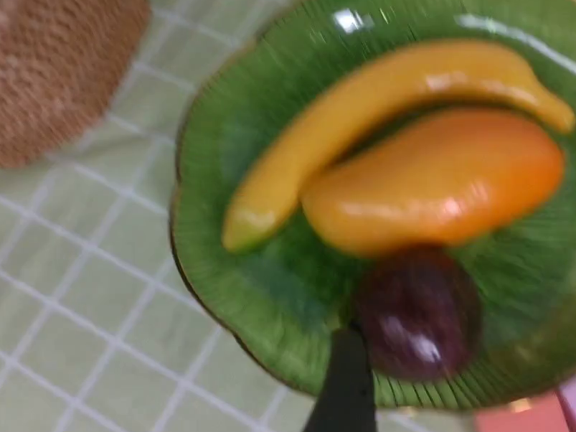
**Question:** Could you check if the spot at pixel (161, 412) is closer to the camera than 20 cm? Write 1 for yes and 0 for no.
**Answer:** 0

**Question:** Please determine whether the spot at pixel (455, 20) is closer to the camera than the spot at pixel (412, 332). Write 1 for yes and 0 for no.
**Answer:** 0

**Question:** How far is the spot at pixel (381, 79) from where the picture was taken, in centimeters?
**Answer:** 34.1

